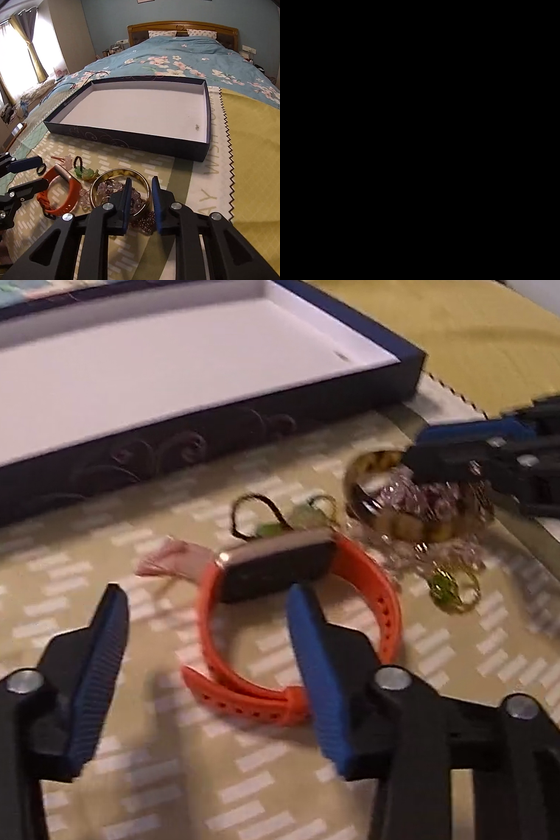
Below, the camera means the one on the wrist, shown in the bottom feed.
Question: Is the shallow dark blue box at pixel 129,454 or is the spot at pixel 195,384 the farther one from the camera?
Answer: spot at pixel 195,384

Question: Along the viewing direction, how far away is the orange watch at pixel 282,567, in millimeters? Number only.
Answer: 154

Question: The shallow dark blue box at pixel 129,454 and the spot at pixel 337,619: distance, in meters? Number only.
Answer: 0.10

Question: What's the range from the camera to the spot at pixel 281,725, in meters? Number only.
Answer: 0.13

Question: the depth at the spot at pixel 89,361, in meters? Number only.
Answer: 0.25

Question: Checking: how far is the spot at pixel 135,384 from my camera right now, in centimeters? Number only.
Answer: 23

